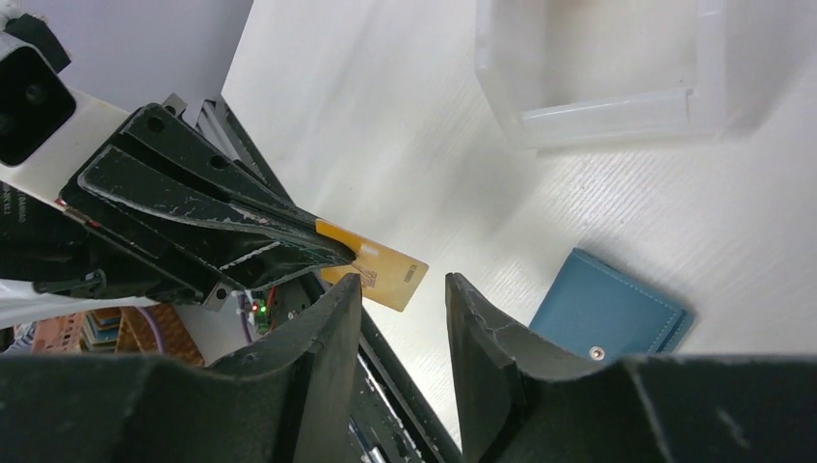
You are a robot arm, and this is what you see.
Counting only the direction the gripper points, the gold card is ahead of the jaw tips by 1 inch.
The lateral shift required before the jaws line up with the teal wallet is 5 inches right.
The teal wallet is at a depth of 10 inches.
